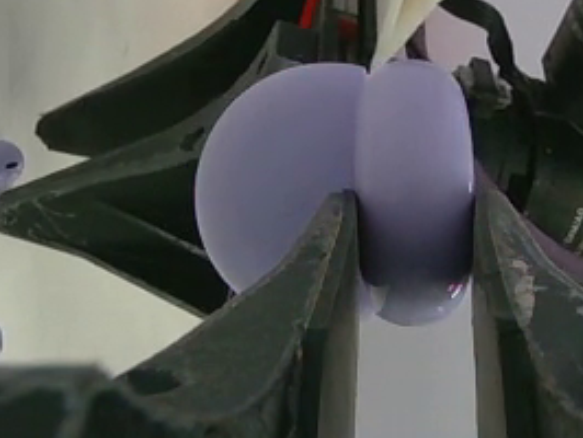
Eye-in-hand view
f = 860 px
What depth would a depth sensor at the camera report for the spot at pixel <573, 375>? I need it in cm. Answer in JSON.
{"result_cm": 7.5}
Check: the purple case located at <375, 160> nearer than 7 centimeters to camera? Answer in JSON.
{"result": false}
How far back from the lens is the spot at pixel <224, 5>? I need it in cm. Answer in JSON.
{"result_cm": 60.2}
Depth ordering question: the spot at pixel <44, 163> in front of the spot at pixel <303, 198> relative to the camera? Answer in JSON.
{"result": false}
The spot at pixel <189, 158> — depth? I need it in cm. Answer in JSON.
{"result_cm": 25.6}
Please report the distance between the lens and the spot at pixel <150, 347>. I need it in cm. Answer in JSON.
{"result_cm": 48.9}
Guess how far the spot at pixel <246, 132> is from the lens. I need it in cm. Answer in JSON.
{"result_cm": 15.9}
